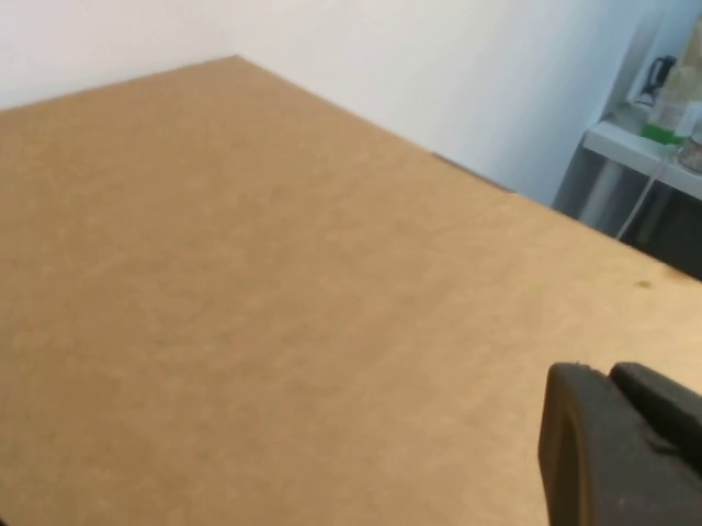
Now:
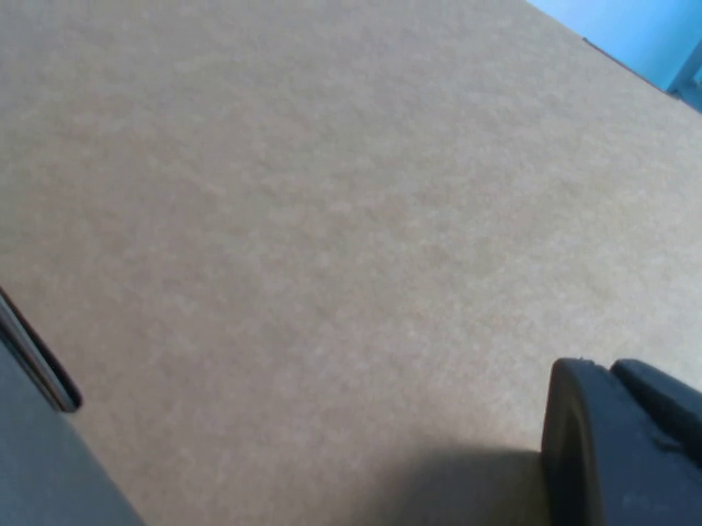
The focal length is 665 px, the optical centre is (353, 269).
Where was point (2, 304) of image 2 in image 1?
out of view
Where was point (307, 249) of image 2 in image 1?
[193, 406]
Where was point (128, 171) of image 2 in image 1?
[54, 375]
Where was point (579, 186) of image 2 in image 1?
[416, 298]
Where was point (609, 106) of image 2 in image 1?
[449, 215]
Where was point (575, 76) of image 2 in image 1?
[421, 193]
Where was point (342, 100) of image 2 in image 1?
[222, 268]
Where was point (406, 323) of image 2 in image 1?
[269, 450]
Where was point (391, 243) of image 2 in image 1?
[259, 386]
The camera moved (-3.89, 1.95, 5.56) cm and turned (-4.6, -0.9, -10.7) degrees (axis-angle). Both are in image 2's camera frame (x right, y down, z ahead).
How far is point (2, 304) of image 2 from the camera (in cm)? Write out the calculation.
Match in image 1: out of view, so can't triangulate
Depth ≈ 11.0 cm
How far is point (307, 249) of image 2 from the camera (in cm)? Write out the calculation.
Match in image 1: (193, 406)
Lens distortion: small
Corrected for the turn = (193, 406) rotated by (4.6, 0.9, 10.7) degrees = (188, 321)
Disparity in x = 188 − 307 = -119 px
Pixels from centre = 188 − 353 = -165 px
Depth = (focal length × move right − pixels from centre × move ahead) / disparity = (665 × (-3.89) − (-165) × 5.56) / (-119) = (-2586.85 − (-917.4)) / (-119) = -1669.45 / (-119) = 14.0 cm
